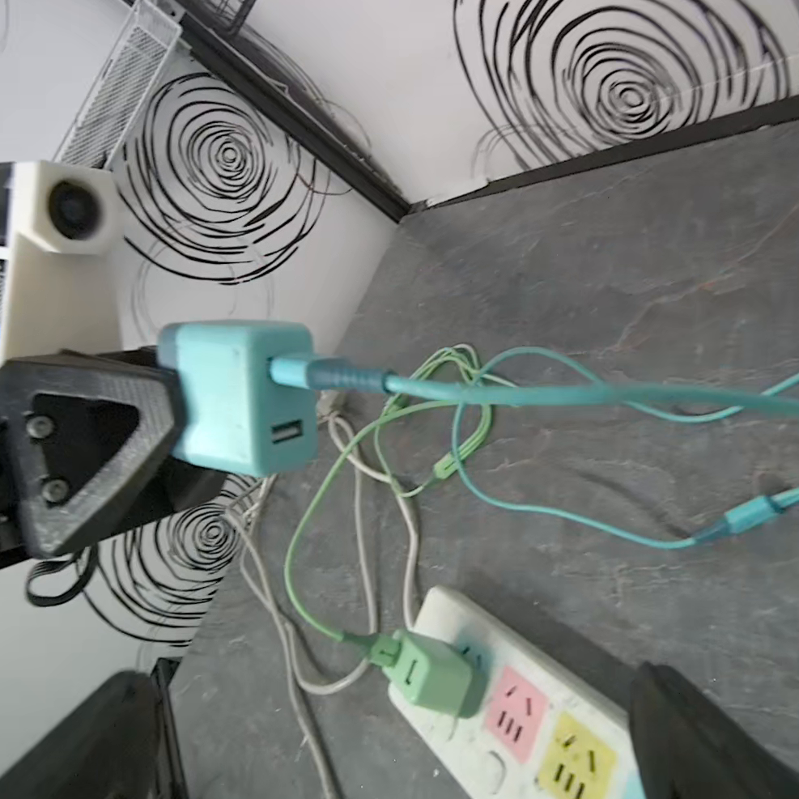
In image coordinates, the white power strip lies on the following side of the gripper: right.
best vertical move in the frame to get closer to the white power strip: down
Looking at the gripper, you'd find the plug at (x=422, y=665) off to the right in this shot.
